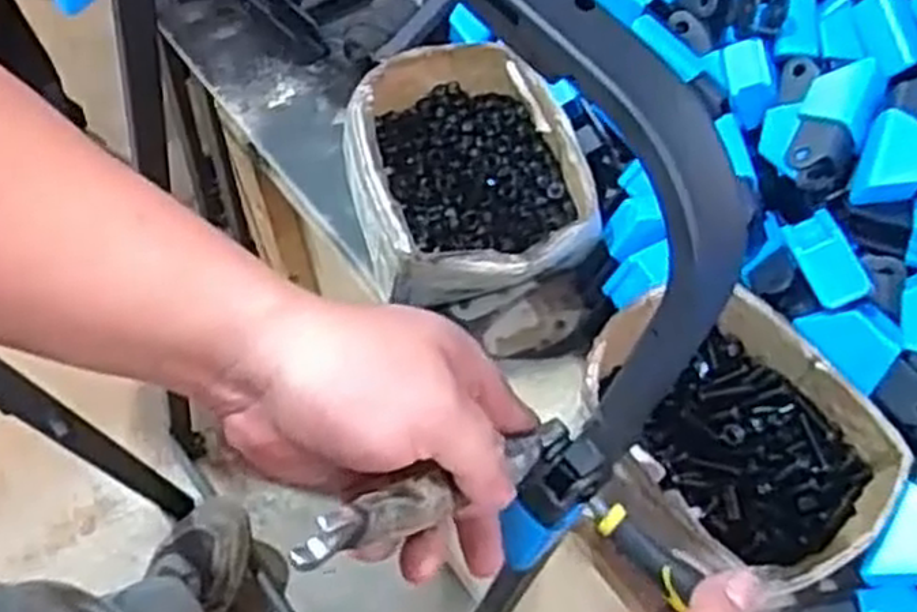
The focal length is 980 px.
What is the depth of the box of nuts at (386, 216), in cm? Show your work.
Edge pixels: (458, 44), (458, 304)
True size ≈ 17.1 cm
Size in the image = 304 − 44 = 260 px
Depth = focal length × true size / size in the image = 980 × 17.1 / 260 = 64.5 cm
